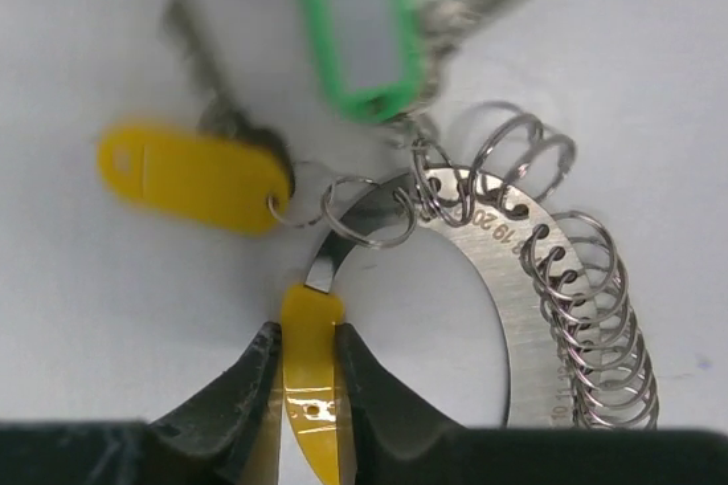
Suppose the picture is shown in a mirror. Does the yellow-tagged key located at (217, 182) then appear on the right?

yes

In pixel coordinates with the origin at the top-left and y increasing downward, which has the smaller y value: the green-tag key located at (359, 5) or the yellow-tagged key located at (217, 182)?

the green-tag key

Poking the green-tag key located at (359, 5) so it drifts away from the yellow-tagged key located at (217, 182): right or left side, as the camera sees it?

left

